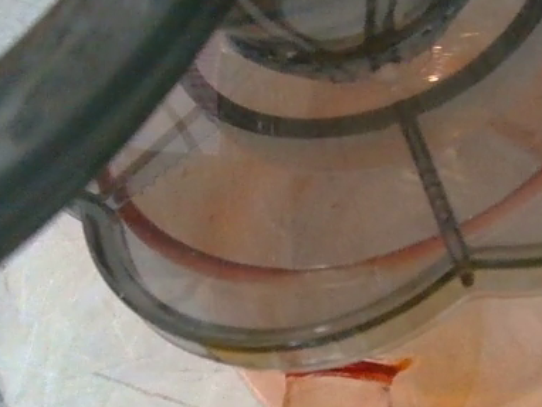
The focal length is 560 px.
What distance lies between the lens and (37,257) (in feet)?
0.670

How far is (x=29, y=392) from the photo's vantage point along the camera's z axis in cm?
17.7

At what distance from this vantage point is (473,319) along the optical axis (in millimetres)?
127

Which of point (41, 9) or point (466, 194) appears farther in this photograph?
point (41, 9)

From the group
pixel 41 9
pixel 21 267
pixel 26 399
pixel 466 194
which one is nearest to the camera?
pixel 466 194

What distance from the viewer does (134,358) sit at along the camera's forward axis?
16.8 cm

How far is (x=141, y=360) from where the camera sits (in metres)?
0.166

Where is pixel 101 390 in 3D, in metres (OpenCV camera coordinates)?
(-0.050, 0.056, 0.167)

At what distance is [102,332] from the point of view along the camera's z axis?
177 mm

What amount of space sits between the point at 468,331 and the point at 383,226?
0.120 feet

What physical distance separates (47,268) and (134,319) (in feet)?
0.147

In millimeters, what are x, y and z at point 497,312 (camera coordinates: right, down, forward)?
(53, 26, 126)

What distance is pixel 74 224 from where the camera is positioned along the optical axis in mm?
205

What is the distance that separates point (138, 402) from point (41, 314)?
0.172 feet

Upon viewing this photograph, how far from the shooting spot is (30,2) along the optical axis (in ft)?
0.962

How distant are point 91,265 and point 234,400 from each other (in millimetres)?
74

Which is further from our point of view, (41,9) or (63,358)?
(41,9)

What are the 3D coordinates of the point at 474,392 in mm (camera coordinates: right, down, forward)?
(46, 42, 119)

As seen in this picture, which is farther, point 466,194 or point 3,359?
point 3,359

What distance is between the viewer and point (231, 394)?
15.0 cm

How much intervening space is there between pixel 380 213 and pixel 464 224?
0.075ft

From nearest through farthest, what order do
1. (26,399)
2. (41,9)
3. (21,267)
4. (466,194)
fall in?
1. (466,194)
2. (26,399)
3. (21,267)
4. (41,9)
